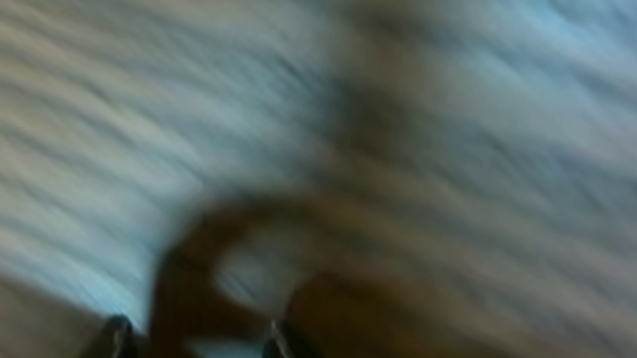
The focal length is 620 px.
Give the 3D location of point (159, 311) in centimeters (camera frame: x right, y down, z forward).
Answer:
(-2.5, 2.0, 9.5)

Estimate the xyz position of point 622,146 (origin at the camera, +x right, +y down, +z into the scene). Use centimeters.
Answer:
(3.8, -0.4, 8.7)

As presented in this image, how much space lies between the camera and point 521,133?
0.09m

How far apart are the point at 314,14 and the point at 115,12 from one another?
2.9 cm

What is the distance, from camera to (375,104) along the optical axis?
87 mm

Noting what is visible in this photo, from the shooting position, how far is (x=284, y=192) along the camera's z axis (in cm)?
9.1

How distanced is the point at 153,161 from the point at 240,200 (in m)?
0.01

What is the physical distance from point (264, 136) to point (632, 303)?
53 millimetres

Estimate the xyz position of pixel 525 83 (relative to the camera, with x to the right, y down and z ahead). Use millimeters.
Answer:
(26, -13, 85)

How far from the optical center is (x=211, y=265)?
0.312ft

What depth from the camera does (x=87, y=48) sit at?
0.09 meters

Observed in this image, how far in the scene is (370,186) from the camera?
0.297ft

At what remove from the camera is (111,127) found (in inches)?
3.55

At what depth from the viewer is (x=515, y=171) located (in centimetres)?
8.9

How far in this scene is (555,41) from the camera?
0.274 ft

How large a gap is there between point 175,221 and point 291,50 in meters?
0.03

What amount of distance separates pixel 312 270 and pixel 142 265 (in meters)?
0.03
